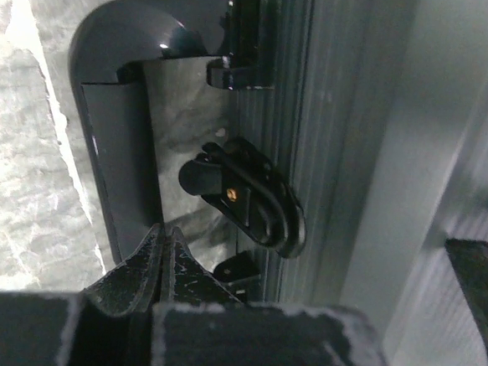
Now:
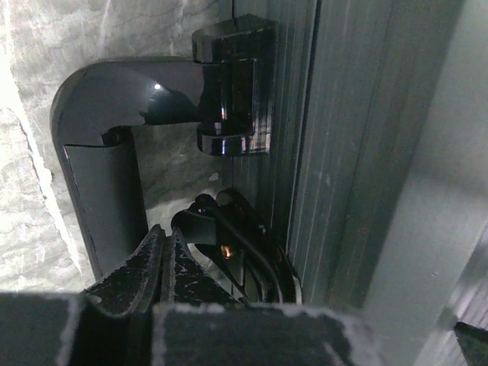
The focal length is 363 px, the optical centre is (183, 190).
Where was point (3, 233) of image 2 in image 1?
[19, 177]
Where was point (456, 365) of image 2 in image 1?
[450, 284]
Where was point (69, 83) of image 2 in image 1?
[86, 22]
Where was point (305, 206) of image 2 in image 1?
[308, 130]
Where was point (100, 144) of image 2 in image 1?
[114, 81]
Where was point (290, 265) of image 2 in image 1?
[294, 197]
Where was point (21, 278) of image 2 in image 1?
[34, 225]
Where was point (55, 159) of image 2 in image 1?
[71, 103]
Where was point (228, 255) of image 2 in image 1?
[235, 197]
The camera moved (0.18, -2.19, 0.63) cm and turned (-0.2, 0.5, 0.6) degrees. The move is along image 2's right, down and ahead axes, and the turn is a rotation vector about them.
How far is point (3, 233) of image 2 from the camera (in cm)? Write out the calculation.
In image 1: (19, 177)
Lens distortion: small
Corrected for the turn = (19, 177) rotated by (0.2, -0.5, -0.6) degrees = (15, 177)
Shift in y = 177 - 233 = -56 px
Pixels from centre = 177 - 190 = -13 px
Depth = (focal length * move down - pixels from centre * move ahead) / shift = (363 * (-2.19) - (-13) * 0.63) / (-56) = (-794.97 - (-8.19)) / (-56) = -786.78 / (-56) = 14.0 cm
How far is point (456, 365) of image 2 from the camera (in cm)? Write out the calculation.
In image 1: (450, 284)
Lens distortion: small
Corrected for the turn = (450, 284) rotated by (0.2, -0.5, -0.6) degrees = (446, 279)
Shift in y = 279 - 365 = -86 px
Pixels from centre = 279 - 190 = 89 px
Depth = (focal length * move down - pixels from centre * move ahead) / shift = (363 * (-2.19) - 89 * 0.63) / (-86) = (-794.97 - 56.07) / (-86) = -851.04 / (-86) = 9.9 cm
